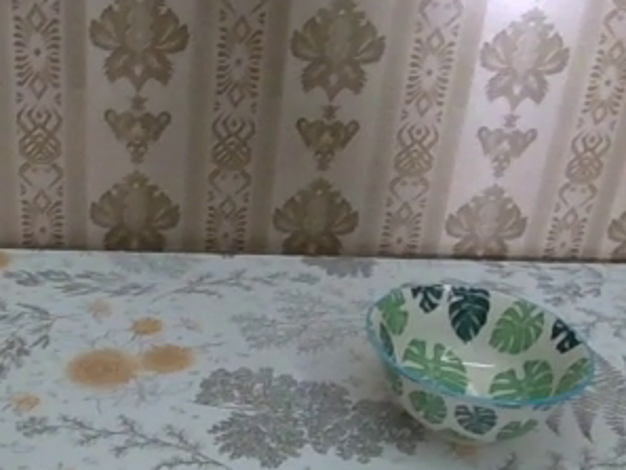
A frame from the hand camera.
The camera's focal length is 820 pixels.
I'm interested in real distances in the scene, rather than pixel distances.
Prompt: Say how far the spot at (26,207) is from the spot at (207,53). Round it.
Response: roughly 7 in

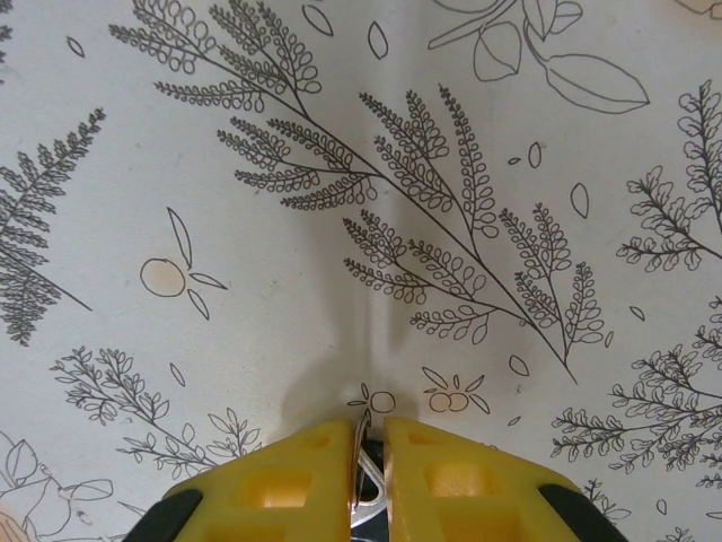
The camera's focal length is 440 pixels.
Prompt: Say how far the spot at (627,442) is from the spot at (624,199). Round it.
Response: roughly 2 in

